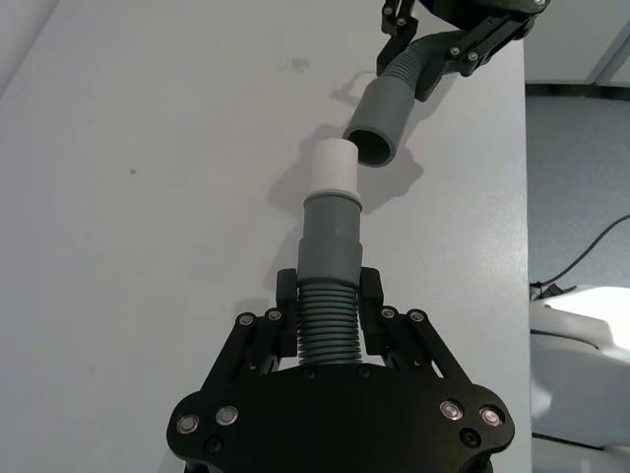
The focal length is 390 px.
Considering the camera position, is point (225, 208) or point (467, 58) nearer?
point (467, 58)

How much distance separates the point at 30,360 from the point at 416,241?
12.04 inches

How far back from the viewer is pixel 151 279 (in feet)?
1.00

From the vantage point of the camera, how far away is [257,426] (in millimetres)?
91

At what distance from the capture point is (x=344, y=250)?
0.506 ft

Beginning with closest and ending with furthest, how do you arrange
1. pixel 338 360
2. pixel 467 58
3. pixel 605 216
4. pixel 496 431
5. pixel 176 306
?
pixel 496 431, pixel 338 360, pixel 467 58, pixel 176 306, pixel 605 216

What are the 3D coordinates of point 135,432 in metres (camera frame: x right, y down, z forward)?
(-0.123, 0.134, 0.264)

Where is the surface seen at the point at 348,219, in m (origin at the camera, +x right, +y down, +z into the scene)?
(0.014, -0.008, 0.159)

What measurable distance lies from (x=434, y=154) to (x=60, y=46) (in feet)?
1.36

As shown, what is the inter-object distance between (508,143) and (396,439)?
0.30m

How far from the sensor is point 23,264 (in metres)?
0.32

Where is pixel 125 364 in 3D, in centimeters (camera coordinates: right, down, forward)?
(-13.9, 9.3, 28.3)

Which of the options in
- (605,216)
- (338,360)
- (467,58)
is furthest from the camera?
(605,216)

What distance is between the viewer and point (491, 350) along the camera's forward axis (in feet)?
0.82

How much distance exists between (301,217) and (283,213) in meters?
0.01

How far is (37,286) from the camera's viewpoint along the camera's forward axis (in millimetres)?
314

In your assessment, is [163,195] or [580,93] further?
[580,93]

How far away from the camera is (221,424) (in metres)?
0.09

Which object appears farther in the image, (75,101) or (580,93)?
(580,93)

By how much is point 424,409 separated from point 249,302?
0.688 feet

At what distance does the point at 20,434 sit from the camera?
0.27m

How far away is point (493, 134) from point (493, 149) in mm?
15

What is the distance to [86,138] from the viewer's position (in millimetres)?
369
